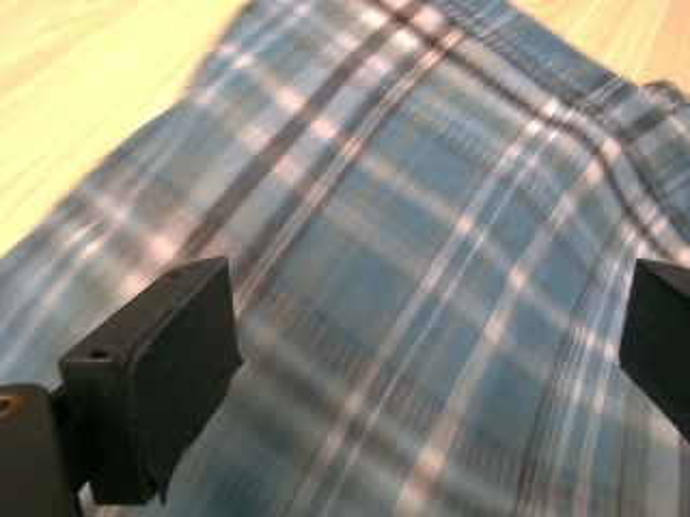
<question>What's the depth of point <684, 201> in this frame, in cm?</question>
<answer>It's 14.7cm away.</answer>
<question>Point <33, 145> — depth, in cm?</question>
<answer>About 18.7cm from the camera.</answer>
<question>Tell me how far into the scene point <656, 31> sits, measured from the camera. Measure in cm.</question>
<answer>About 20.9cm.</answer>
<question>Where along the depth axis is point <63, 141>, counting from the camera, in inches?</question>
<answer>I'd estimate 7.4in.</answer>
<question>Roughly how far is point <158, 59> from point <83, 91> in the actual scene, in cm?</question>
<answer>Straight line: 3.3cm.</answer>
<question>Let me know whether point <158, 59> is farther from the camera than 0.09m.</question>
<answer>Yes.</answer>
